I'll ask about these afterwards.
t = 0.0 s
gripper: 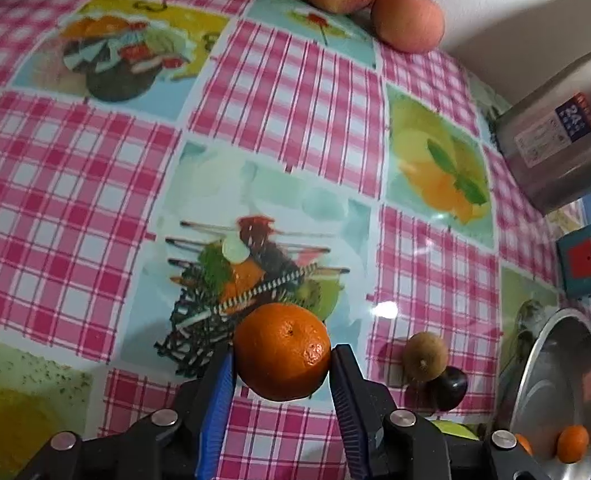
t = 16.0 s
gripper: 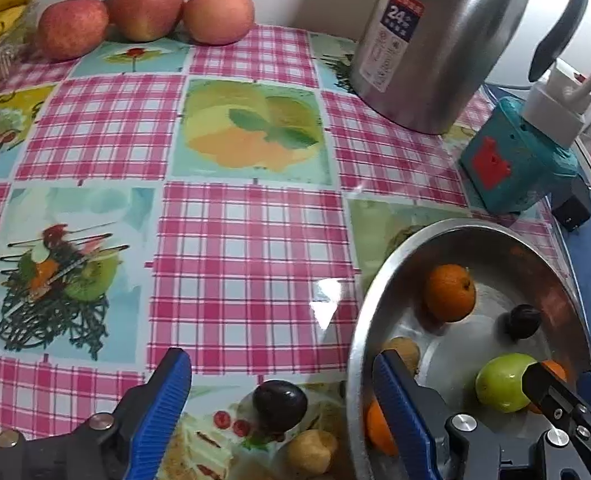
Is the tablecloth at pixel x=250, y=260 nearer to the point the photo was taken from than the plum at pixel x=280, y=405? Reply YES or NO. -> NO
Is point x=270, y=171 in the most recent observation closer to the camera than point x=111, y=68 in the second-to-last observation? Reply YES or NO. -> NO
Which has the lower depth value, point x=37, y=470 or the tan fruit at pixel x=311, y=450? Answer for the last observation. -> point x=37, y=470
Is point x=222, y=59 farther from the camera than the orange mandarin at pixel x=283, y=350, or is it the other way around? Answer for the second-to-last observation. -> point x=222, y=59
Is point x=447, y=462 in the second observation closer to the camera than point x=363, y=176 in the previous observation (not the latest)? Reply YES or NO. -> YES
